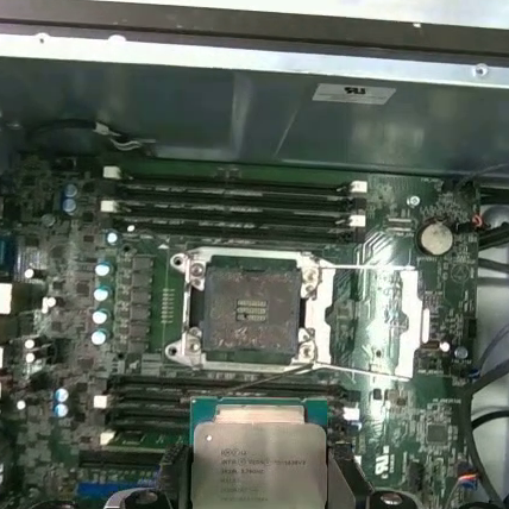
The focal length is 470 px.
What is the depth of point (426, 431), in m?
0.30
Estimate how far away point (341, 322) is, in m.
0.30
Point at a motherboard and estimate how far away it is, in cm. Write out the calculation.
Position in the image: (180, 281)
Endpoints: (13, 325), (471, 356)
Span in the image = sqrt((471 - 13)^2 + (356 - 325)^2) = 459 px
Real span ≈ 28.8 cm
Depth = focal length * real span / span in the image = 470 * 28.8 / 459 = 29.5 cm
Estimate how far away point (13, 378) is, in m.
0.29
